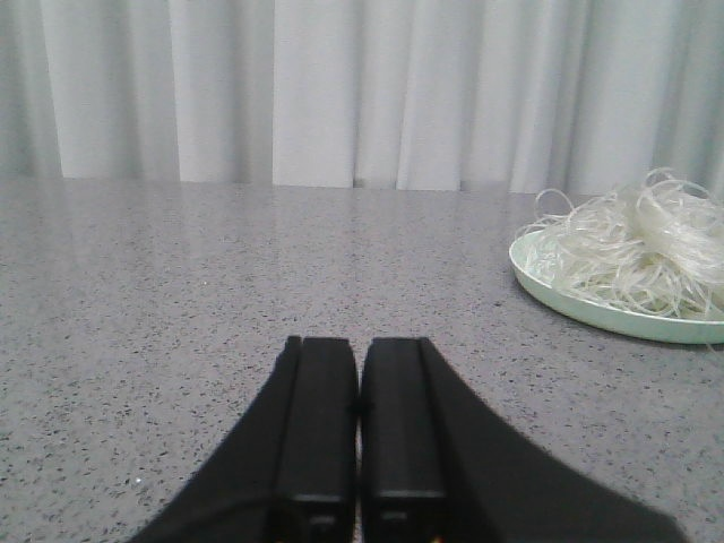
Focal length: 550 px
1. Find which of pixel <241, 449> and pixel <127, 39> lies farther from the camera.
Pixel <127, 39>
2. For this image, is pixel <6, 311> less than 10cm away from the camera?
No
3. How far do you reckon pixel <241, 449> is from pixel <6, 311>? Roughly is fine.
36cm
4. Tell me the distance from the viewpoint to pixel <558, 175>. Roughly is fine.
74cm
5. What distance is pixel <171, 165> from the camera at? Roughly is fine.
72cm
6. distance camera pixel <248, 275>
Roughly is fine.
43cm
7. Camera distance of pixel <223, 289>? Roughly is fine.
41cm
